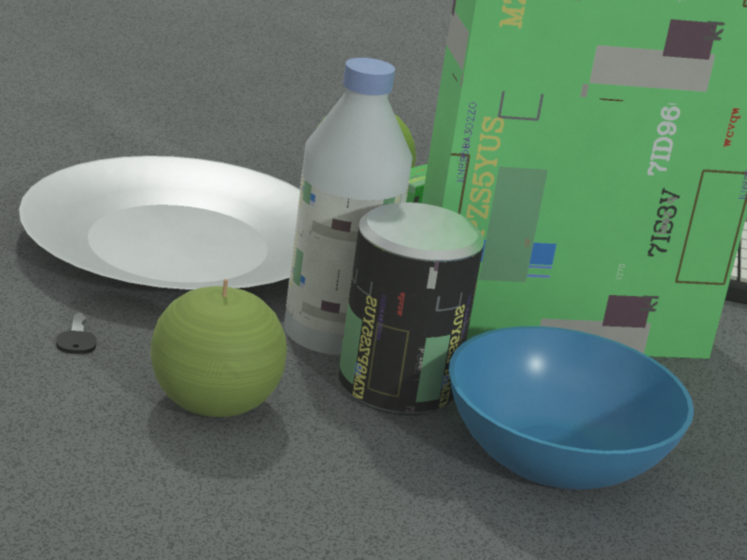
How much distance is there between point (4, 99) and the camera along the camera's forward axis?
50.48 inches

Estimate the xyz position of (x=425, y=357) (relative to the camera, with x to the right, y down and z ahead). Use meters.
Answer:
(0.030, 0.046, 0.885)

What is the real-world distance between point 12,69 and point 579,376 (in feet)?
2.179

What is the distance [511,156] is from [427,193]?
0.242 ft

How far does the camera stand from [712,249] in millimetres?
984

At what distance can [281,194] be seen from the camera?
113.0 centimetres

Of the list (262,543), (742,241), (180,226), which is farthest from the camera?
(742,241)

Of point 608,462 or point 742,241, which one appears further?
point 742,241

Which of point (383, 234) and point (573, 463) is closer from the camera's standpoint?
point (573, 463)

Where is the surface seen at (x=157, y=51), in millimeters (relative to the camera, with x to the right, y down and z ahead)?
(-206, -218, 1445)

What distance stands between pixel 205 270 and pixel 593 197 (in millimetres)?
270

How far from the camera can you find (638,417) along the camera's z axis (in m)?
0.900

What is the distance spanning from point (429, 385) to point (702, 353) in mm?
226

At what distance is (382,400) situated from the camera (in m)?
0.898

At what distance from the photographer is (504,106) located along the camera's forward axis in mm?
915

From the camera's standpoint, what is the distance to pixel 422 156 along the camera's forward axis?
4.234 ft

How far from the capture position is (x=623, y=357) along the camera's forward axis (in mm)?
916

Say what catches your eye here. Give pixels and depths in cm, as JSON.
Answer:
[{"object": "can", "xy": [408, 306], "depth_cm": 86.9}, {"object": "bottle", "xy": [337, 199], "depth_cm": 91.5}]
